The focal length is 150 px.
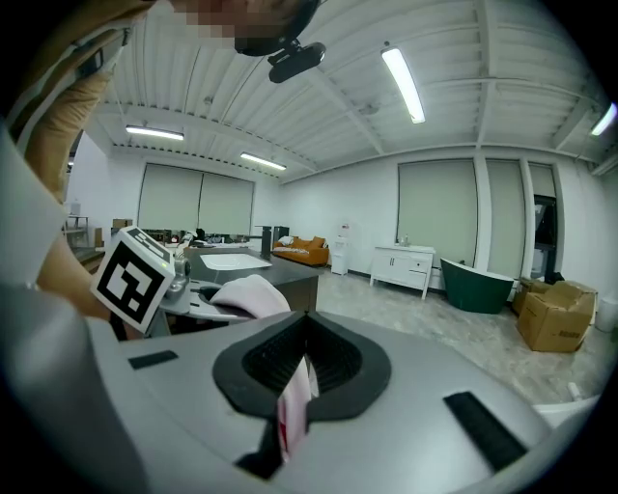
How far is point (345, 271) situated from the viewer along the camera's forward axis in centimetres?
327.2

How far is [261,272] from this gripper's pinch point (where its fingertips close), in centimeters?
45.6

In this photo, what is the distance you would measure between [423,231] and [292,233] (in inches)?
149.19

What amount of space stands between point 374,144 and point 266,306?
3168 mm

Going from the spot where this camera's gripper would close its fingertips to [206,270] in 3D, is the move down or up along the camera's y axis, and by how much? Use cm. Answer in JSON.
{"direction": "down", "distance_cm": 5.6}

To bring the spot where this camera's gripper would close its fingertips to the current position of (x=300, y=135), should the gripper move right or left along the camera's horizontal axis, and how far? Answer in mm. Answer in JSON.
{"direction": "left", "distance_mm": 142}

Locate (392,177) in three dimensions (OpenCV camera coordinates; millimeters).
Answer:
(1791, -1353, 2697)

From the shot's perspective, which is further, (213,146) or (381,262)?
(213,146)

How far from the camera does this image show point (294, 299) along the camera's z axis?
1.706 feet

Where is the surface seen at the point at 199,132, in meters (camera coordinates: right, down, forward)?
(-2.326, -2.315, 2.241)

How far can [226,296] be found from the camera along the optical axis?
149 millimetres

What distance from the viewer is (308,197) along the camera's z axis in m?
4.393

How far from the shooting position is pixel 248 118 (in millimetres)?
2023

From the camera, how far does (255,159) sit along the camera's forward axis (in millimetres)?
2953

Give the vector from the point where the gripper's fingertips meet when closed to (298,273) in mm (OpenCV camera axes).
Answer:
(-29, 74, 447)

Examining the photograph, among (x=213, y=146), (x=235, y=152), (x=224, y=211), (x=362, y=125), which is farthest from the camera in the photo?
(x=224, y=211)

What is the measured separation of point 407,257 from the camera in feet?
6.858

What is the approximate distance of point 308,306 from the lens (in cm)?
58.0

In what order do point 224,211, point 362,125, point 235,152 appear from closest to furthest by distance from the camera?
point 362,125, point 235,152, point 224,211

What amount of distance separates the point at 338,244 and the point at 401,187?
1.845 m

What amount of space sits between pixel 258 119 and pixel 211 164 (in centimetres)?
255.3

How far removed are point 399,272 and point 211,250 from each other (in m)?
2.586

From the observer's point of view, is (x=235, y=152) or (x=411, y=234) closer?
(x=411, y=234)

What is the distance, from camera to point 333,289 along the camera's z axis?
7.602 ft

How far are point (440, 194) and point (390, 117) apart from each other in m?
1.665

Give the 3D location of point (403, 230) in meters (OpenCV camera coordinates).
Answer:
(1.923, -0.214, 2.640)
